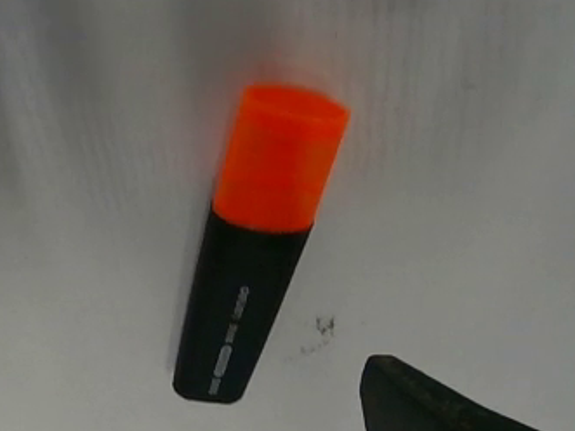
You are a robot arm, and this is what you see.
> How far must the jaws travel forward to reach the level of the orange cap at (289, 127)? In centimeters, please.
4.6 cm
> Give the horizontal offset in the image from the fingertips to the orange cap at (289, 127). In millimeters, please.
28 mm to the right
